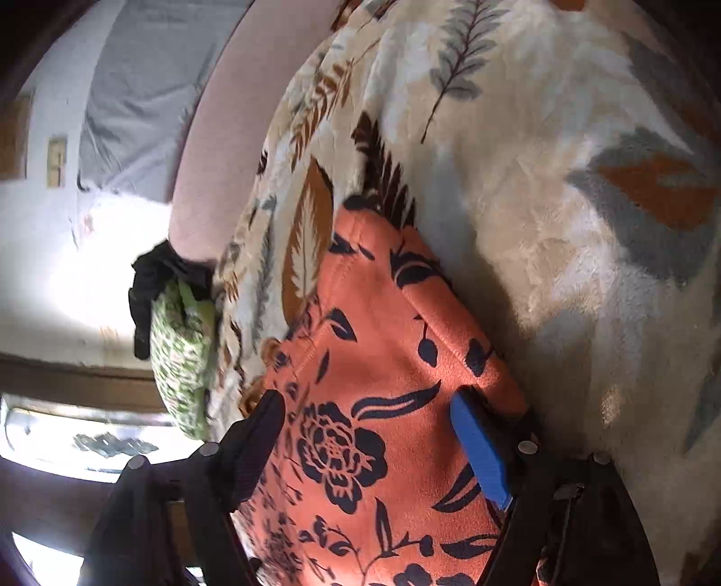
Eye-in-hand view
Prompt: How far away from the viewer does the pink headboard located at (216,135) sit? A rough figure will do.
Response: 36 centimetres.

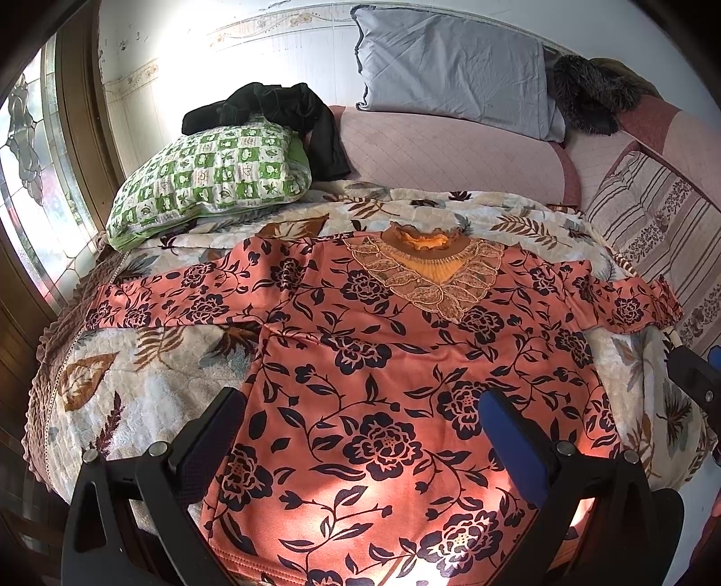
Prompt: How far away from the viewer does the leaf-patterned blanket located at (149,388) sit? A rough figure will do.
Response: 26 centimetres.

